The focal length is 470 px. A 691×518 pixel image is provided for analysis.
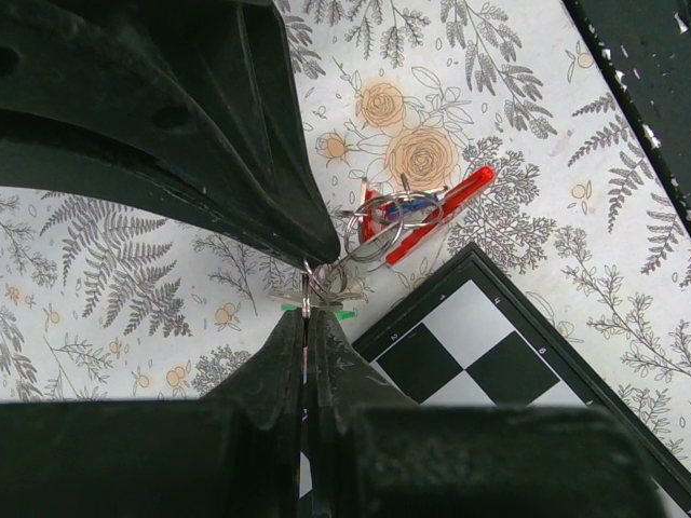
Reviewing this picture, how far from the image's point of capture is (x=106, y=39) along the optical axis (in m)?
0.068

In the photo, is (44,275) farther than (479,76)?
Yes

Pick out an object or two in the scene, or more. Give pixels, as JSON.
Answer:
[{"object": "red keyring", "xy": [456, 199]}, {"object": "blue key", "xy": [406, 206]}, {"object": "green key", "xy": [344, 314]}]

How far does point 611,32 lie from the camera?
264mm

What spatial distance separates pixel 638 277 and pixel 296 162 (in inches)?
8.54

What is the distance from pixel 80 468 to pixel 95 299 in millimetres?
346

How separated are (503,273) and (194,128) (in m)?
0.224

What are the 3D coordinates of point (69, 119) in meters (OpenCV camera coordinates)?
(-0.049, -0.025, 0.079)

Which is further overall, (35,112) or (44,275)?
(44,275)

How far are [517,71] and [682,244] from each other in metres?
0.132

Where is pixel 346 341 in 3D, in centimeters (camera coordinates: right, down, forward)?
(0.0, 2.0, 11.3)

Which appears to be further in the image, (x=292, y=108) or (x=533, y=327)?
(x=533, y=327)

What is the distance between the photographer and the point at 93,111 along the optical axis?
3.12 inches

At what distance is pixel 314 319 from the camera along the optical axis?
0.128m

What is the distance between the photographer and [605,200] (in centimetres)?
26.7

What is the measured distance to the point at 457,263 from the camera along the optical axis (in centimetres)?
26.4

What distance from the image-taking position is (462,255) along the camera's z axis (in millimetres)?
263

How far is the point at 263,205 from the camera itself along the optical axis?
0.123m
